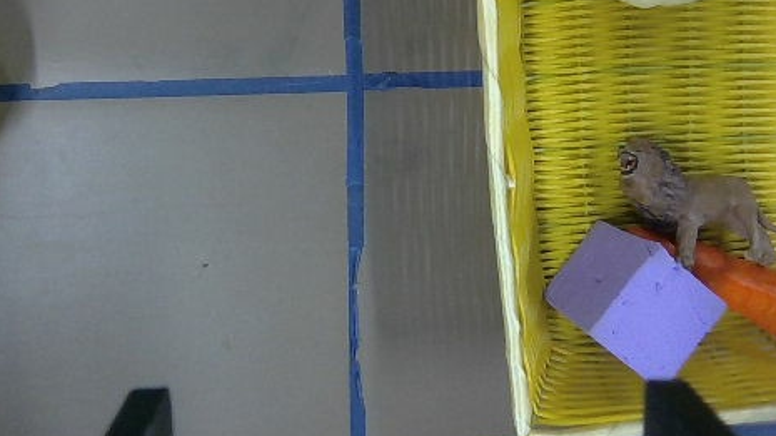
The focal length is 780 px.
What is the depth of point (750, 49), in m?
0.46
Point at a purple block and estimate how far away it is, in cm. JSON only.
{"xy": [621, 288], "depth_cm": 40.8}
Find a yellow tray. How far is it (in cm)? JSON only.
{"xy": [748, 79], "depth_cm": 46.1}
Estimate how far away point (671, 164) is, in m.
0.43
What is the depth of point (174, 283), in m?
0.47
